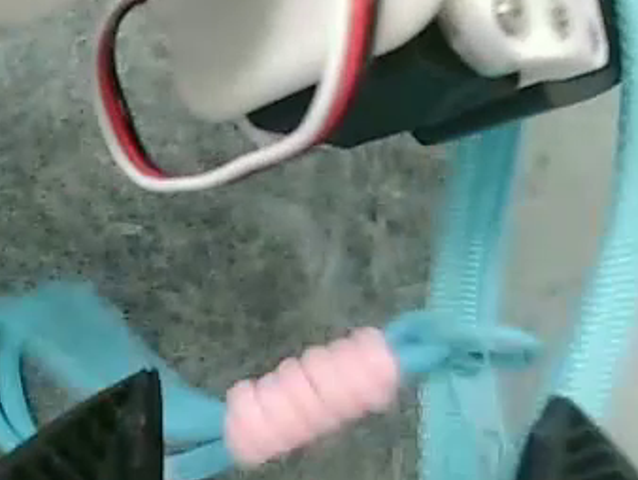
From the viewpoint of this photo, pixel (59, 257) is 0.218 meters away.
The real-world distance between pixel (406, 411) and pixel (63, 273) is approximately 0.102 meters.
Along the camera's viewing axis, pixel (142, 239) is 0.226 meters out.
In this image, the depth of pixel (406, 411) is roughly 0.240 meters.
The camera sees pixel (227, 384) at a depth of 0.225 meters.
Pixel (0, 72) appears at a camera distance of 0.223 meters.
